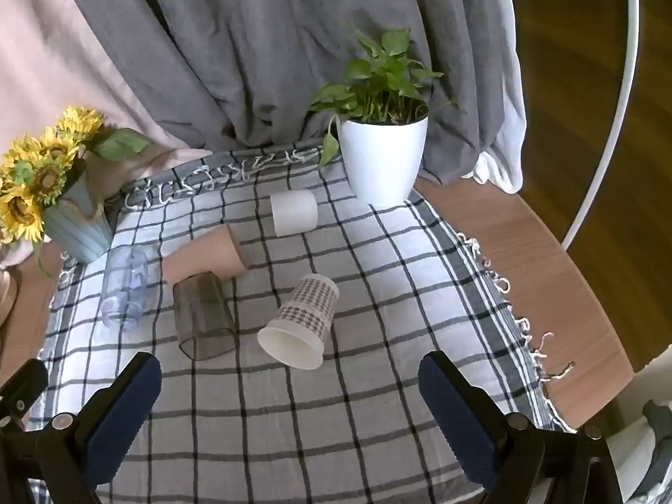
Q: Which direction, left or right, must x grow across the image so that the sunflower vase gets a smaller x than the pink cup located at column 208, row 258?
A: right
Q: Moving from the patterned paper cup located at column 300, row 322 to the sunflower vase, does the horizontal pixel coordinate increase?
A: no
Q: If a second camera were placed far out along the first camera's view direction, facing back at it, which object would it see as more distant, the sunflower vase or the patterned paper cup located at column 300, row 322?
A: the patterned paper cup
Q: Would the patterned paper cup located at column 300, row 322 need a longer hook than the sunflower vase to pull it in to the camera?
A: no
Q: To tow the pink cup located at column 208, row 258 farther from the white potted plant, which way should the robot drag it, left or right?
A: left
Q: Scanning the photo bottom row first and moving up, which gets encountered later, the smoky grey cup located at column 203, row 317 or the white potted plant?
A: the white potted plant
